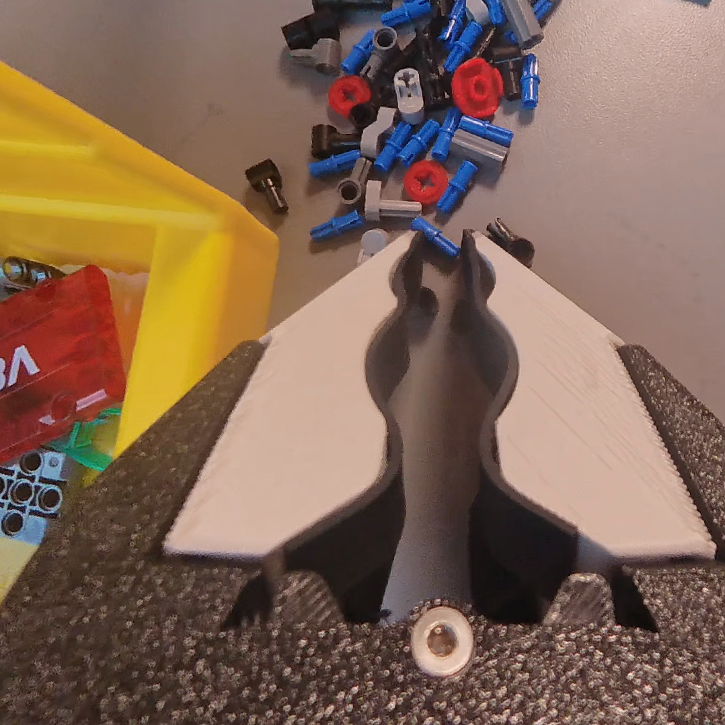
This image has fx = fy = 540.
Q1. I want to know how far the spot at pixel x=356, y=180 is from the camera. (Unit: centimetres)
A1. Approximately 15.1 centimetres

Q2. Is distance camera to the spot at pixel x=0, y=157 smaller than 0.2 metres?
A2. Yes

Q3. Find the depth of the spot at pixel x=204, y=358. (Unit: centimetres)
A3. Approximately 11.4 centimetres

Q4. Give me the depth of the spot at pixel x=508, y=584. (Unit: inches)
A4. Approximately 5.7 inches

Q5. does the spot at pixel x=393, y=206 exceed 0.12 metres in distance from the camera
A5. Yes

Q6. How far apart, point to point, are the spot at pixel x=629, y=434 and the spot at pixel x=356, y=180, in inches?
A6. Approximately 4.2 inches

